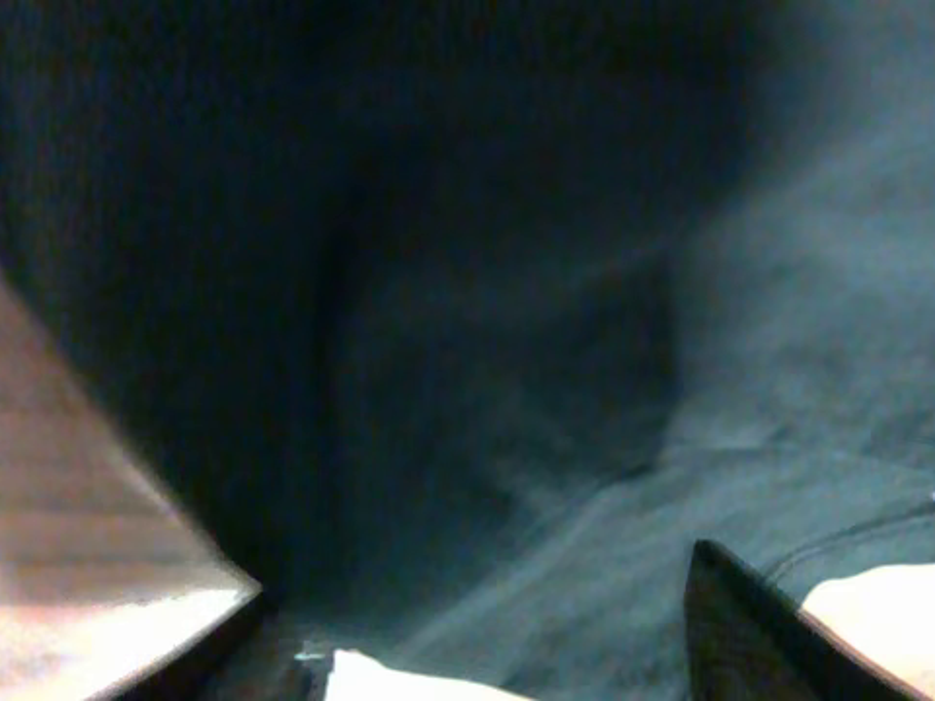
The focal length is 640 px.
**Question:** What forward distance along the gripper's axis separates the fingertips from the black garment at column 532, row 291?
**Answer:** 0.3 inches

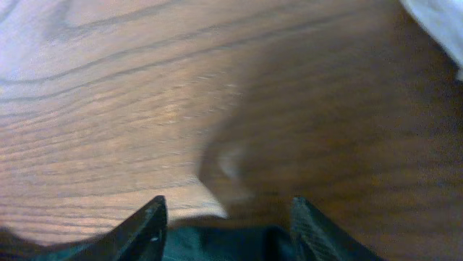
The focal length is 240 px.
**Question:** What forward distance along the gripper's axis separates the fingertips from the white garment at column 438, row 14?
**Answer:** 0.3 inches

